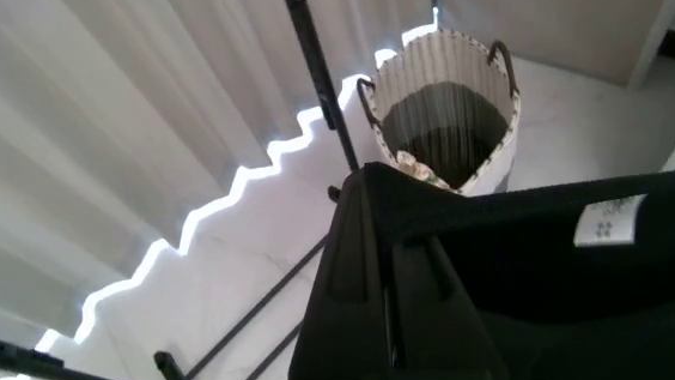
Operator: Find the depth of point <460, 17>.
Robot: 63.9 in
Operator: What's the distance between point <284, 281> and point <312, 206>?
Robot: 10.7 in
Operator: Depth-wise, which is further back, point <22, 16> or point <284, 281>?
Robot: point <284, 281>
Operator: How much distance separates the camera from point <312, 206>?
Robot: 52.2 in
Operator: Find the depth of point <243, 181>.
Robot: 56.3 in
